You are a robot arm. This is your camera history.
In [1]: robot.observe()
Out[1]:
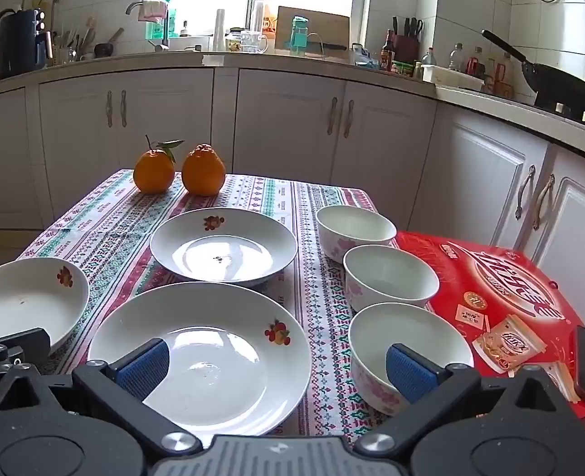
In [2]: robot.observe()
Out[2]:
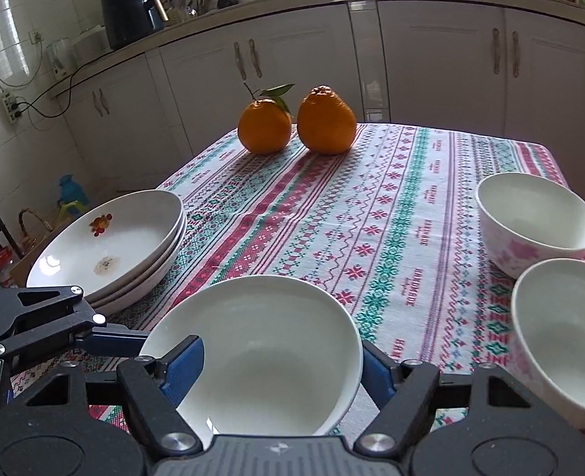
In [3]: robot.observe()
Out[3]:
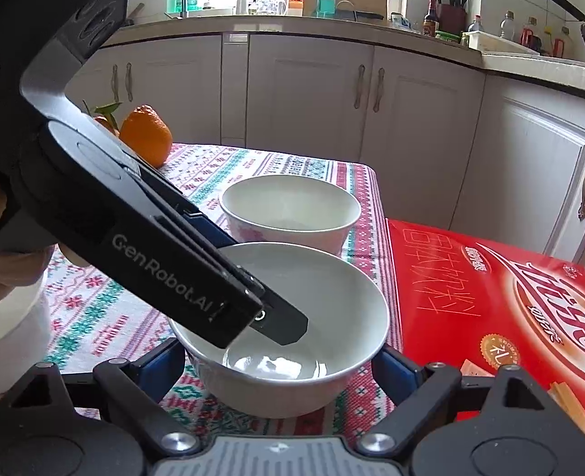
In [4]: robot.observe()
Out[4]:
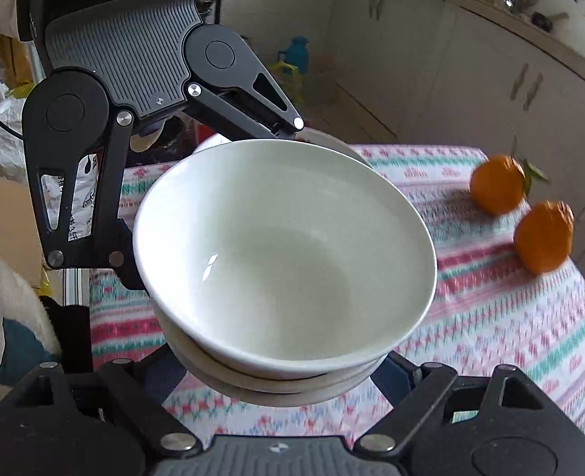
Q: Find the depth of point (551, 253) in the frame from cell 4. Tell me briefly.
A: 30.7 centimeters or so.
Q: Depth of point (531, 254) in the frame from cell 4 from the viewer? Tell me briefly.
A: I'd estimate 32.8 centimeters.
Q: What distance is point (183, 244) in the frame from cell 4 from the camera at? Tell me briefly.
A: 12.9 centimeters or so.
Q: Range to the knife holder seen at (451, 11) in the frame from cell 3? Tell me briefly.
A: Its depth is about 106.7 centimeters.
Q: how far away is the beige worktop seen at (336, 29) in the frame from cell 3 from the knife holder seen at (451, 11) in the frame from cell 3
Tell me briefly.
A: Best guess: 67.7 centimeters.
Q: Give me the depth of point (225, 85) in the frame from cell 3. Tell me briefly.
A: I'd say 99.5 centimeters.
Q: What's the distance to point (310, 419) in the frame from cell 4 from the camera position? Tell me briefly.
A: I'd say 20.7 centimeters.
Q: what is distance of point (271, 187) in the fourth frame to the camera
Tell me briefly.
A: The depth is 15.1 centimeters.
